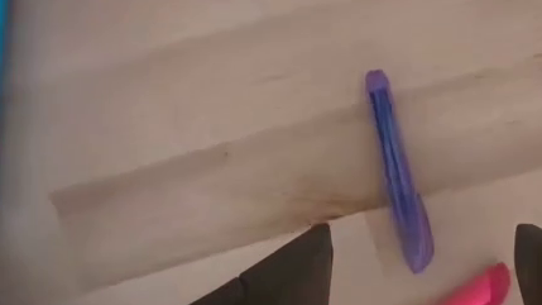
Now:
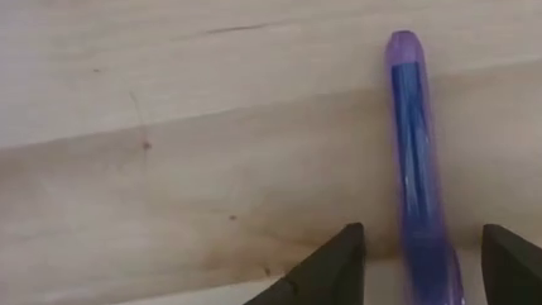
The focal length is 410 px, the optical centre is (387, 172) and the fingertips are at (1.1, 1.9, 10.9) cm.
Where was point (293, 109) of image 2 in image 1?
[314, 122]
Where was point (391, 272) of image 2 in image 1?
[384, 214]
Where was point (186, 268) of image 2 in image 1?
[256, 228]
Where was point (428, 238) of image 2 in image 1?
[403, 194]
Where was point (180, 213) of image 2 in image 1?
[250, 194]
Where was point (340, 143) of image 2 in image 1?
[345, 139]
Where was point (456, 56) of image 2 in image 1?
[410, 77]
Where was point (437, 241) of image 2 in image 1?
[409, 191]
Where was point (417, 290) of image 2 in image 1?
[400, 223]
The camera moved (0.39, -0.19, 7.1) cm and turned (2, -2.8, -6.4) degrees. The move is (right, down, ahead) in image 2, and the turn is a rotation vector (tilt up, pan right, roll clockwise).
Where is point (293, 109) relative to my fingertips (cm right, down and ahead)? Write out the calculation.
Same point in image 1: (314, 122)
Lens distortion: small
Without the rotation = (314, 122) rotated by (-2, 2.8, 6.4) degrees = (340, 130)
Parallax in x = 340 - 293 = 47 px
Pixels from centre = 340 - 387 = -47 px
Depth = (focal length * move right - pixels from centre * move ahead) / parallax = (410 * 0.39 - (-47) * 7.1) / 47 = (159.9 - (-333.7)) / 47 = 493.6 / 47 = 10.5 cm
Right of the camera = (x - centre x) * depth / focal length = (293 - 387) * 10.5 / 410 = -2.4 cm
Down from the camera = (y - centre y) * depth / focal length = (109 - 172) * 10.5 / 410 = -1.6 cm
Offset = (right, down, depth) - fingertips = (-2.4, -1.6, 10.5) - (1.1, 1.9, 10.9) = (-3.5, -3.5, -0.4) cm
Between the fingers? no
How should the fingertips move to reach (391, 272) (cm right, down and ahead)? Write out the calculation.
Same point in image 1: (384, 214)
Lens distortion: small
Without the rotation = (384, 214) rotated by (-2, 2.8, 6.4) degrees = (399, 229)
Parallax in y = 229 - 272 = -43 px
Pixels from centre = 229 - 172 = 57 px
Depth = (focal length * move down - pixels from centre * move ahead) / parallax = (410 * (-0.19) - 57 * 7.1) / (-43) = (-77.9 - 404.7) / (-43) = -482.6 / (-43) = 11.2 cm
Right of the camera = (x - centre x) * depth / focal length = (391 - 387) * 11.2 / 410 = 0.1 cm
Down from the camera = (y - centre y) * depth / focal length = (272 - 172) * 11.2 / 410 = 2.7 cm
Offset = (right, down, depth) - fingertips = (0.1, 2.7, 11.2) - (1.1, 1.9, 10.9) = (-1.0, 0.8, 0.3) cm
Between the fingers? yes
